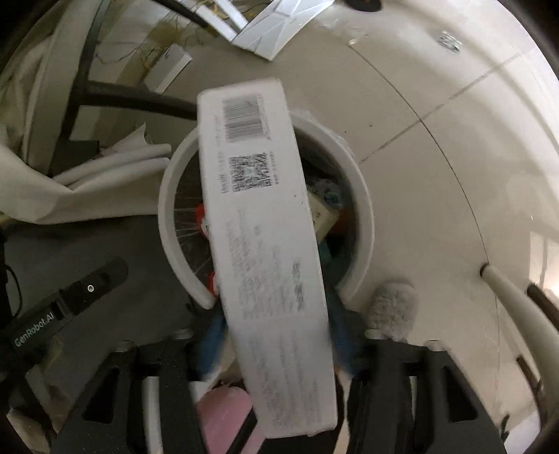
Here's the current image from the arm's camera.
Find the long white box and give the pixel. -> [266, 224]
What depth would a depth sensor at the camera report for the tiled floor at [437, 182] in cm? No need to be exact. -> 33 cm
